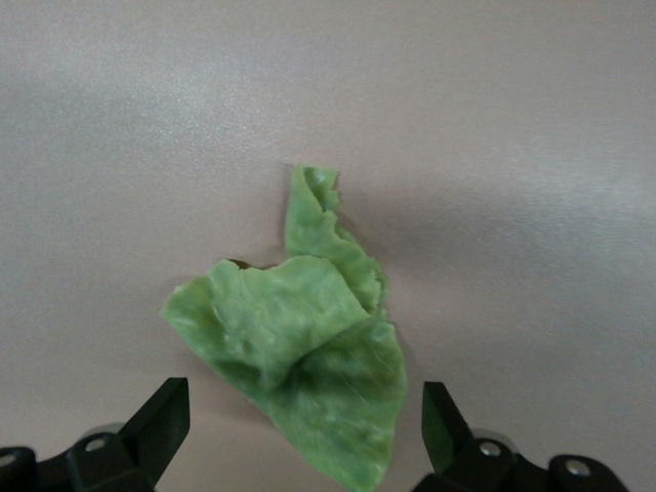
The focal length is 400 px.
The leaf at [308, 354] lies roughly 0.019 metres from the fingertips.
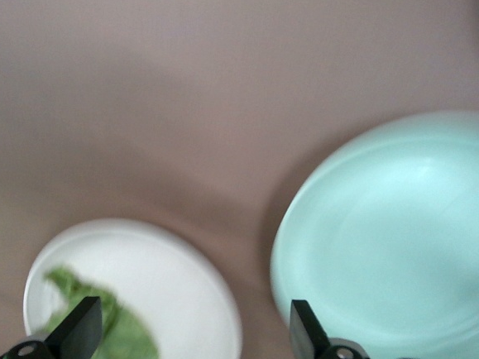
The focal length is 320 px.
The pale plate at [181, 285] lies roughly 0.115 metres from the fingertips.
